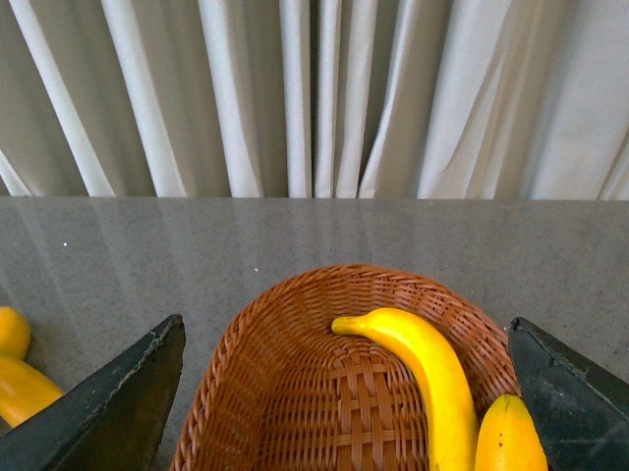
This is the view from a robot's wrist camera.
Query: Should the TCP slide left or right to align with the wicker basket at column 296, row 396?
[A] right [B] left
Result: B
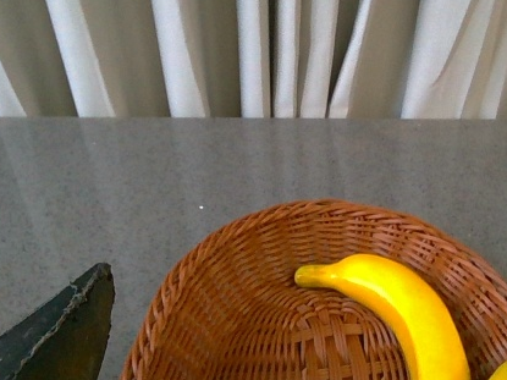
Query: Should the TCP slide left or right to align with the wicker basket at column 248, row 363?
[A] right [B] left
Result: B
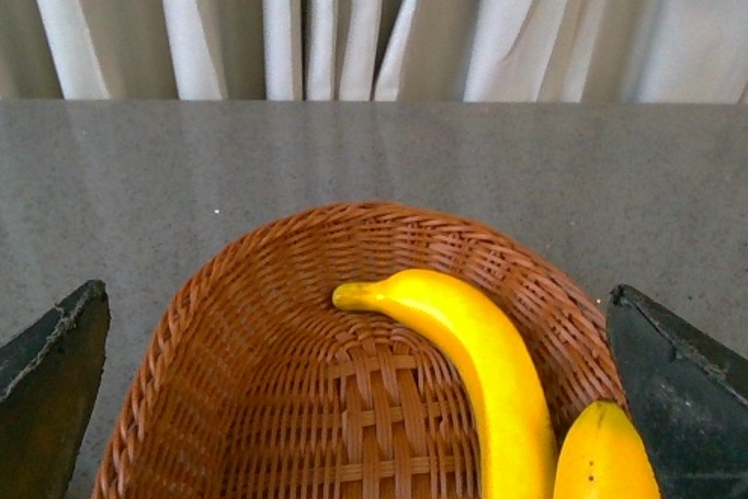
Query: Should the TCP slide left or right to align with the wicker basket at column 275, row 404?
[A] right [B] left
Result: B
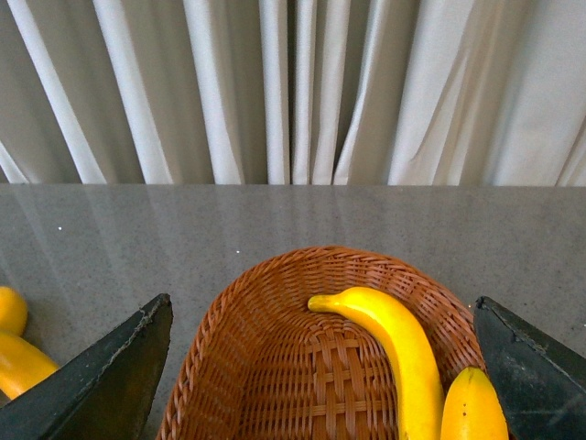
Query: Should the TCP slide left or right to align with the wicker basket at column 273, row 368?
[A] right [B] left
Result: B
